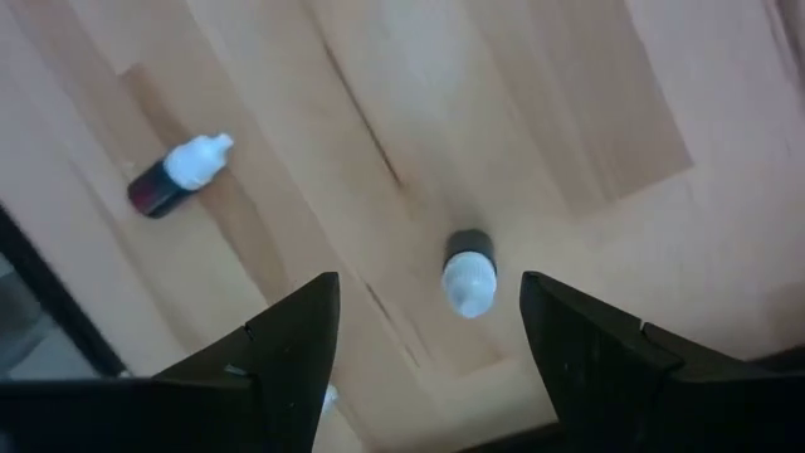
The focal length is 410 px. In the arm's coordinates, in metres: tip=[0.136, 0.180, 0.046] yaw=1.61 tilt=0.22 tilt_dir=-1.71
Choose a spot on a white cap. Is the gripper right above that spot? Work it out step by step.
White cap: pixel (468, 277)
Spot straight below the gripper: (459, 227)
Gap right in the picture ≈ 0.007 m
Gap up in the picture ≈ -0.008 m
Picture right, in the arm's axes = (cos(yaw), sin(yaw)) = (cos(1.61), sin(1.61)) = (-0.039, 0.999)
Picture up, in the arm's axes = (-sin(yaw), cos(yaw)) = (-0.999, -0.039)
Move = gap right · picture right + gap up · picture up = 0.007 · (-0.039, 0.999) + (-0.008) · (-0.999, -0.039) = (0.008, 0.007) m
New position = tip + move = (0.136, 0.180) + (0.008, 0.007) = (0.144, 0.187) m
Distance to move = √(0.008² + 0.007²) = 0.011 m
Lined up (within 0.02 m)? 0.011 < 0.02, so yes
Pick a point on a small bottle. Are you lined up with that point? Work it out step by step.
Small bottle: pixel (191, 164)
Spot straight below the gripper: (459, 227)
Gap right in the picture ≈ -0.102 m
Gap up in the picture ≈ 0.024 m
Picture right, in the arm's axes = (cos(yaw), sin(yaw)) = (cos(1.61), sin(1.61)) = (-0.039, 0.999)
Picture up, in the arm's axes = (-sin(yaw), cos(yaw)) = (-0.999, -0.039)
Move = gap right · picture right + gap up · picture up = -0.102 · (-0.039, 0.999) + 0.024 · (-0.999, -0.039) = (-0.020, -0.103) m
New position = tip + move = (0.136, 0.180) + (-0.020, -0.103) = (0.116, 0.077) m
Distance to move = √((-0.020)² + (-0.103)²) = 0.105 m
Lined up (within 0.02 m)? 0.105 ≥ 0.02, so no
